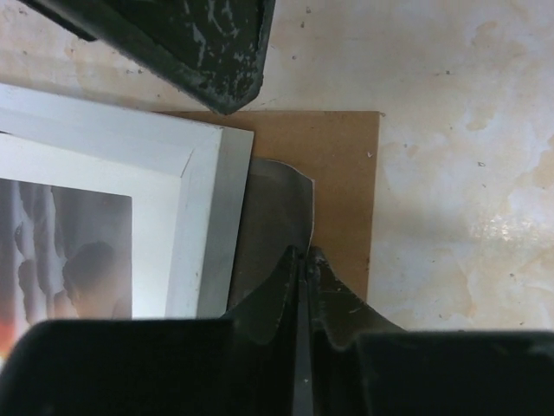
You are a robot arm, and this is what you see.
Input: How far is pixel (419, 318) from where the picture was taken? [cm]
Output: 14.3 cm
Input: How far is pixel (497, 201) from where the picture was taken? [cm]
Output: 12.8 cm
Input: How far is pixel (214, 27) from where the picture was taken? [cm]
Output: 6.2 cm
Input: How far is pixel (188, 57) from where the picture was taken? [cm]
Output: 6.0 cm
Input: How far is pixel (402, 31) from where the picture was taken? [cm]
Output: 13.3 cm
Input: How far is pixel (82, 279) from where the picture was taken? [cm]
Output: 20.8 cm
